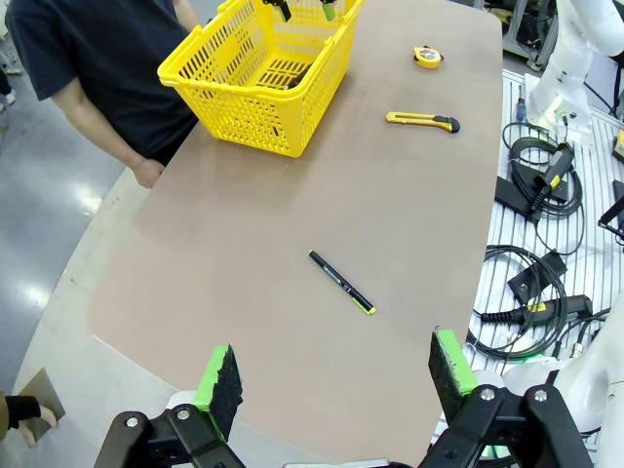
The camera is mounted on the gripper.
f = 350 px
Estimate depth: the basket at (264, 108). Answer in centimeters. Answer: Estimated at 49.0 centimeters.
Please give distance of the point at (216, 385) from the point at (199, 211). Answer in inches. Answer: About 20.3 inches apart.
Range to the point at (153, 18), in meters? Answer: I'd say 0.618 meters.
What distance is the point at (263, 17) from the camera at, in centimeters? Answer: The depth is 65.8 centimeters.
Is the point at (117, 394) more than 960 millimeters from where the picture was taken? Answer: Yes
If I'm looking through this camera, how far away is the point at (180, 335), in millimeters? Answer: I'd estimate 501 millimeters.
